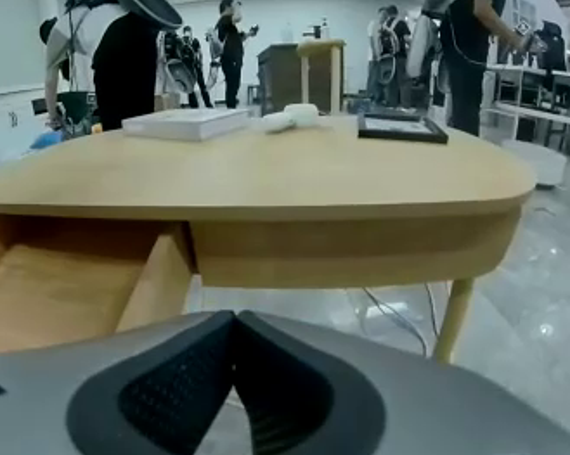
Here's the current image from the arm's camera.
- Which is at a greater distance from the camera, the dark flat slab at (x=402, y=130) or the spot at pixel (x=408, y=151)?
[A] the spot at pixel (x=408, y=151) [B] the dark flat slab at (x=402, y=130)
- [B]
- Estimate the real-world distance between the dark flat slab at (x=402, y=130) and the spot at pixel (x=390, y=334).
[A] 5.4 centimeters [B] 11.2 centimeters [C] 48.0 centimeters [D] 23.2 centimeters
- [C]
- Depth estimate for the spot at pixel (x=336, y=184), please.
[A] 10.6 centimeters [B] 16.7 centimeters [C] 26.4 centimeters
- [C]
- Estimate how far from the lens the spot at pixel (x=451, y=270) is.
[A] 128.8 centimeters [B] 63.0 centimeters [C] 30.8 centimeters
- [C]
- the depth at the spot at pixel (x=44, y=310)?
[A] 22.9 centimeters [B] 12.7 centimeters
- [A]
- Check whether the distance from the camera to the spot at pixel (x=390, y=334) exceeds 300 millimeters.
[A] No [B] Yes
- [B]
